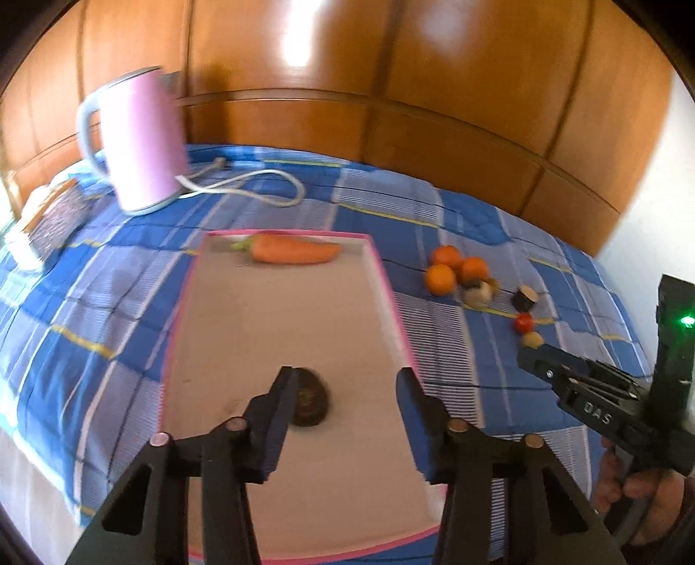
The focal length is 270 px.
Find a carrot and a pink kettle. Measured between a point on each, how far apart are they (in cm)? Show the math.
Carrot: at (266, 248), depth ≈ 26.6 cm
Pink kettle: at (146, 154), depth ≈ 27.0 cm
Offset across the image ≈ 27.4 cm
Depth offset = 27.0 − 26.6 = 0.4 cm
Straight-line distance = √(offset across the image² + depth offset²) = √(27.4² + 0.4²) = 27.4 cm
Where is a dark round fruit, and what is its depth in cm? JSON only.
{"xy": [312, 397], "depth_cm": 17.8}
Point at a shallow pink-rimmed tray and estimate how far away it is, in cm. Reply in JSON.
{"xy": [346, 493], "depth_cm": 15.5}
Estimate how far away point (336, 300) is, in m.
0.268
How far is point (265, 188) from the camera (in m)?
0.400
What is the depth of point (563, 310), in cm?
33.7
